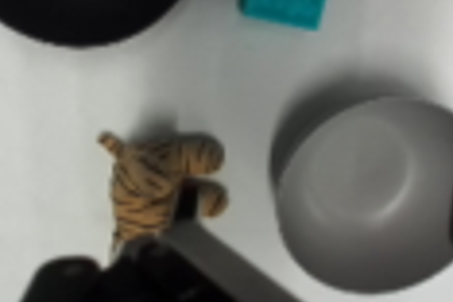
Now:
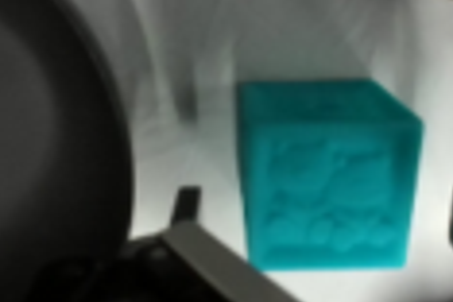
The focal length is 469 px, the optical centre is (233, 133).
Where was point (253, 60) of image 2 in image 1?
out of view
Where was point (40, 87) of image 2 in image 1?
out of view
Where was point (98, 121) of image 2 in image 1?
out of view
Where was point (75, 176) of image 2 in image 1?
out of view
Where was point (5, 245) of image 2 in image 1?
out of view
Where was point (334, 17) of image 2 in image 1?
out of view
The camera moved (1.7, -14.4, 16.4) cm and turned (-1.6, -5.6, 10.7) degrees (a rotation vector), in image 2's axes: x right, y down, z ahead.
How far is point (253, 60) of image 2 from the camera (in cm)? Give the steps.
Match in image 1: out of view, so can't triangulate
Depth ≈ 18.5 cm
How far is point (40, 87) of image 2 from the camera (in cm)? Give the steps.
Match in image 1: out of view, so can't triangulate
Depth ≈ 18.5 cm
